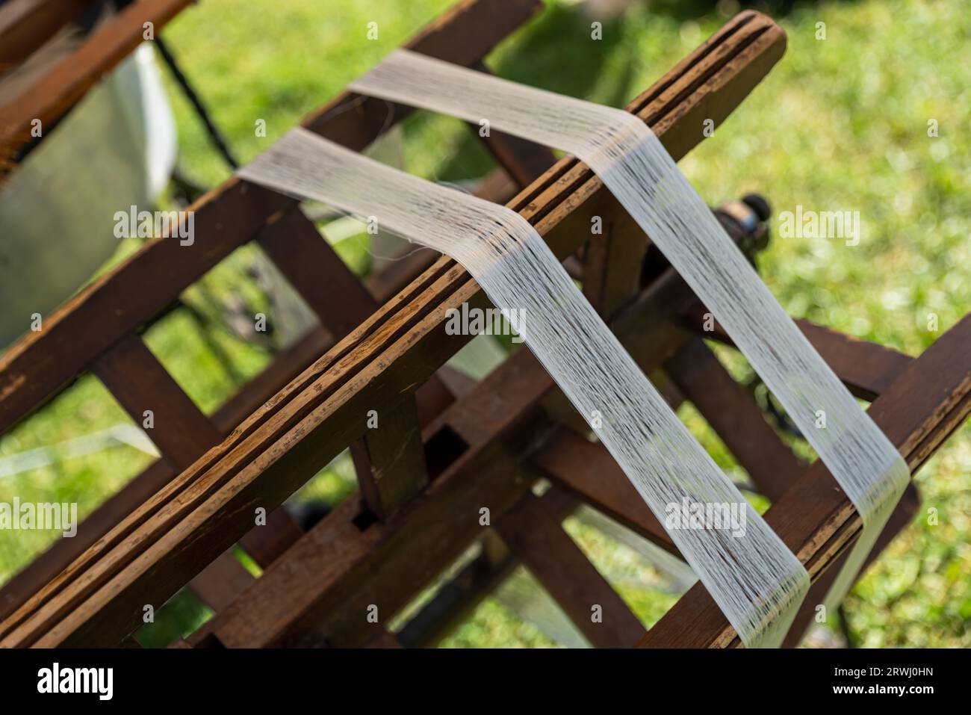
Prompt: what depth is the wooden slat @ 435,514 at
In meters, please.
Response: 0.863 meters

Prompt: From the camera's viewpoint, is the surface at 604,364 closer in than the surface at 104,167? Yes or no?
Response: yes

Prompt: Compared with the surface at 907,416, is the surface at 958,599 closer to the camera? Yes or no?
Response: no

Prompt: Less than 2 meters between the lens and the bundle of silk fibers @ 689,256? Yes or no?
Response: yes

